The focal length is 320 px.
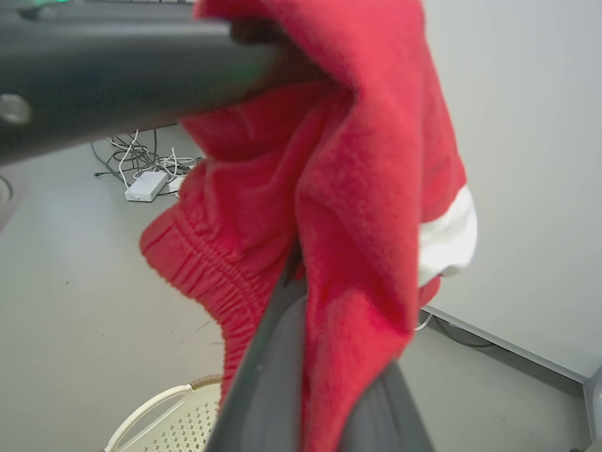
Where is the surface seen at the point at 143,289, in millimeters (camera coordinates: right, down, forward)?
(-391, 157, 805)

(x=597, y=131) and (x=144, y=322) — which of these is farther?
(x=144, y=322)

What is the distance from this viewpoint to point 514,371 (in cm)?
65.6

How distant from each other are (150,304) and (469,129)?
30.55 inches

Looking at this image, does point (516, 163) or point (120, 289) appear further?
point (120, 289)

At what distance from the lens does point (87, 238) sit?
3.175 feet

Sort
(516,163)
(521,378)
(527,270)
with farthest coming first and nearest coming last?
(521,378) → (527,270) → (516,163)

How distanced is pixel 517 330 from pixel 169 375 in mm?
701

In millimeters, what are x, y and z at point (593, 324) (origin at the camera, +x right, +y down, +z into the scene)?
(532, 179, 520)

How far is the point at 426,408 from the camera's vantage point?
58.2cm

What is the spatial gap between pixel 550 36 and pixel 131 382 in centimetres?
90.1

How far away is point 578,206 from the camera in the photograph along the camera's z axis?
47.0 centimetres

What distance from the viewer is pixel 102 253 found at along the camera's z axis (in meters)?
0.92

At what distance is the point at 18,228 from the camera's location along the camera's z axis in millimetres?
995

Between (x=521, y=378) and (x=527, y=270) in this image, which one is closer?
(x=527, y=270)

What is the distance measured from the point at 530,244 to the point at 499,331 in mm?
212

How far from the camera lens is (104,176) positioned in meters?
1.32

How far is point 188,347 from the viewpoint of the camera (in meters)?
0.67

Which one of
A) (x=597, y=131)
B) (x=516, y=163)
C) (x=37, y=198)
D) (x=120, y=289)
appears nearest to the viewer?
(x=597, y=131)

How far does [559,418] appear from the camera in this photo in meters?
0.57

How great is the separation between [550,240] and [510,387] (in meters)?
0.34

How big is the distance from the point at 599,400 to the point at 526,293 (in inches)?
9.42

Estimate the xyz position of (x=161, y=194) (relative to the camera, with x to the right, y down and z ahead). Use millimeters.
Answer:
(-531, -120, 1230)
